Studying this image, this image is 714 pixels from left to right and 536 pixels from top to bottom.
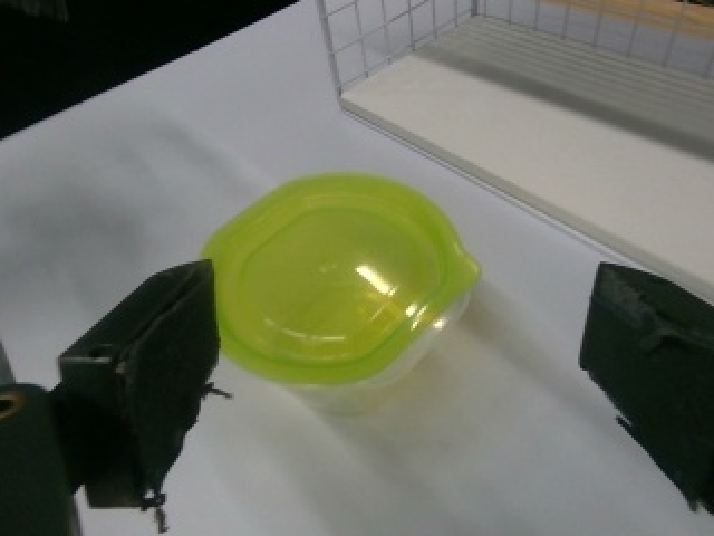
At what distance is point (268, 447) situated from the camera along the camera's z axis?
210mm

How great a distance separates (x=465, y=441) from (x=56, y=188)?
13.58 inches

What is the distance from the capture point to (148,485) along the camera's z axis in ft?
0.219

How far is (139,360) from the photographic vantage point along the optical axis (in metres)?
0.066

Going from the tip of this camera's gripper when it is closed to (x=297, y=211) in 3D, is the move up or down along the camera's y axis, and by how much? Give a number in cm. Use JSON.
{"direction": "up", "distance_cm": 3.1}

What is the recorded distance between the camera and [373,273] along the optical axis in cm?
20.2

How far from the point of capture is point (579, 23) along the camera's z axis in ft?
1.252

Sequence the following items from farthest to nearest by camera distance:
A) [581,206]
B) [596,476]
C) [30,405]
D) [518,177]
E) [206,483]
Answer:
[518,177], [581,206], [206,483], [596,476], [30,405]

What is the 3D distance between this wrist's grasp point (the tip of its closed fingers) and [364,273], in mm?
92

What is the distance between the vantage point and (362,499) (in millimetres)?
191

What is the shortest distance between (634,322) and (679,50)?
0.346 m

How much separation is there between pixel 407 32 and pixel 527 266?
29.0 centimetres

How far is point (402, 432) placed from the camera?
8.08 inches

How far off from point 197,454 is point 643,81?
0.345 meters

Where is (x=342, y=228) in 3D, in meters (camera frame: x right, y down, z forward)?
(-0.006, -0.017, 0.210)

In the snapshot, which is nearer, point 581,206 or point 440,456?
point 440,456

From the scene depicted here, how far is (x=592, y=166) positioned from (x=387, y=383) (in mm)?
169

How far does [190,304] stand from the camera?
8.0 cm

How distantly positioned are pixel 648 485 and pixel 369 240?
0.460 feet

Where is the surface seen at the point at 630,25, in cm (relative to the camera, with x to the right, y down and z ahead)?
(20.7, -18.4, 36.7)

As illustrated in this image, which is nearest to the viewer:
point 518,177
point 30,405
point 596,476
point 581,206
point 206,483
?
point 30,405

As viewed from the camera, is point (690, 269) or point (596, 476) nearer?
point (596, 476)

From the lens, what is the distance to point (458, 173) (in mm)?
306

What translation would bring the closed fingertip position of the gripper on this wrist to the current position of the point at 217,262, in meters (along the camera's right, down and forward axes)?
(-0.065, -0.009, 0.086)

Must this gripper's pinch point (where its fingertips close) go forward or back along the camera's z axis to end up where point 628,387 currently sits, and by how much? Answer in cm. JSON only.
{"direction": "back", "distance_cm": 3.0}

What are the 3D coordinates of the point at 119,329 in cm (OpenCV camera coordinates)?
(-3.4, 0.9, 6.9)

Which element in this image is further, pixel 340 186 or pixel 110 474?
pixel 340 186
